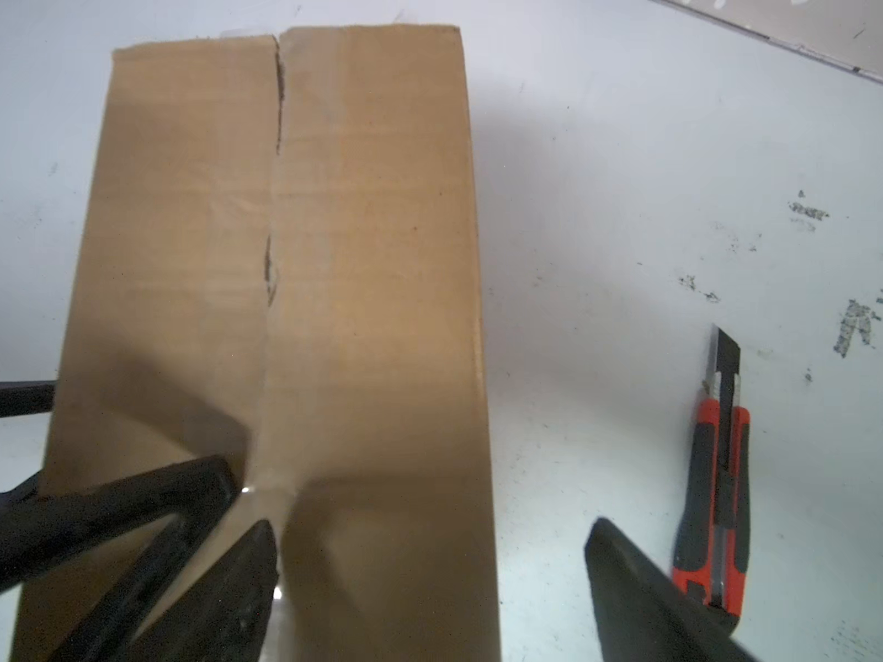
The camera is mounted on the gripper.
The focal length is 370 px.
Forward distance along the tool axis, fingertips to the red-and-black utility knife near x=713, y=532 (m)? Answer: ~0.093m
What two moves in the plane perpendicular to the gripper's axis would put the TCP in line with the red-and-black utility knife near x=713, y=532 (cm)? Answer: 18.1cm to the right, 13.0cm down
